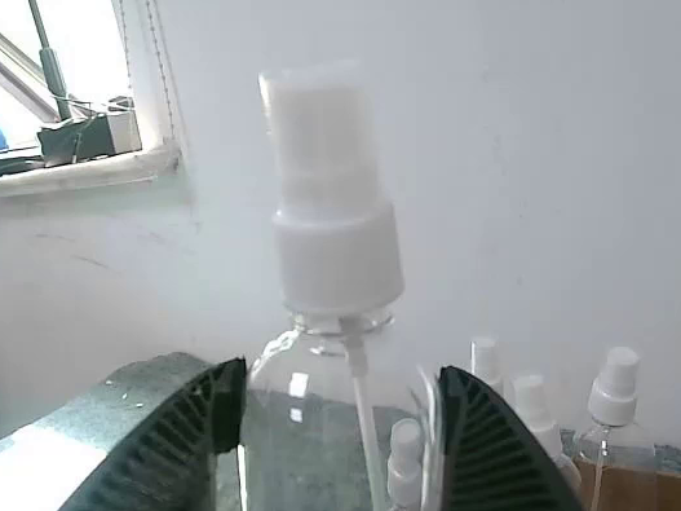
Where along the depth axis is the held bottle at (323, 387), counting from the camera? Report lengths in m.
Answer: That's 0.109 meters.
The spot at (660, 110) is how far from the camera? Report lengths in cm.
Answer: The depth is 39.0 centimeters.
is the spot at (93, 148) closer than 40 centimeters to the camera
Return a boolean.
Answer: false
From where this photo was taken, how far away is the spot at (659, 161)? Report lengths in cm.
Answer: I'd estimate 40.0 centimeters.
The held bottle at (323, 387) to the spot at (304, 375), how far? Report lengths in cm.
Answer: That's roughly 0.4 centimeters.
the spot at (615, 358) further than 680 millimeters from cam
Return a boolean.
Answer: false
